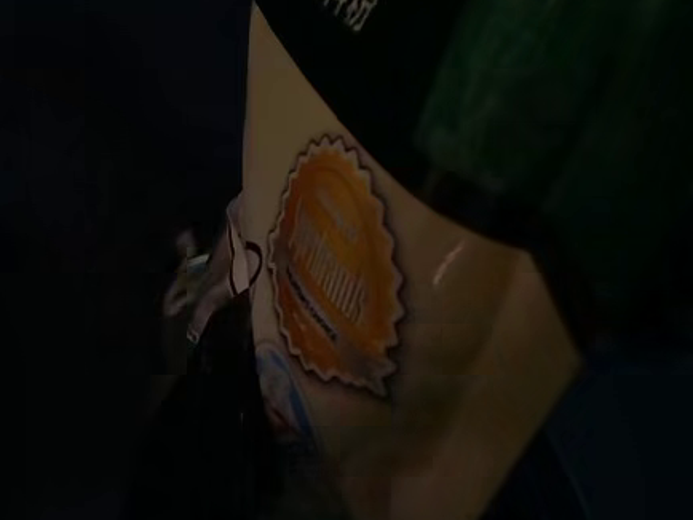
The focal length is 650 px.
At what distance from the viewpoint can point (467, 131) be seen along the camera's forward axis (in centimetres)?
5.2

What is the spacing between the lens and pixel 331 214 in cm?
6.0

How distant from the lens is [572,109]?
0.158ft

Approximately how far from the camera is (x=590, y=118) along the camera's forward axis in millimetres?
48

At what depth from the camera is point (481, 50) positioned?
5.1 centimetres

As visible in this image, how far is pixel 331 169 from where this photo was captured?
2.36 inches

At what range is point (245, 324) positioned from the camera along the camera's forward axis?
3.03 inches

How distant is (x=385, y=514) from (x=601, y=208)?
3.5 cm

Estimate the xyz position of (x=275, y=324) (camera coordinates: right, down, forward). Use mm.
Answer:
(-8, 7, 68)

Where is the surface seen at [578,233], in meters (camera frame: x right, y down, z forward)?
(0.018, -0.002, 0.052)

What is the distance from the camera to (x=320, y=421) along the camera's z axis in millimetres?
64

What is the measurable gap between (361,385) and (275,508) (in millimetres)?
25

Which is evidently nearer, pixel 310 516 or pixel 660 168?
pixel 660 168

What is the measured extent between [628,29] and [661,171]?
11mm
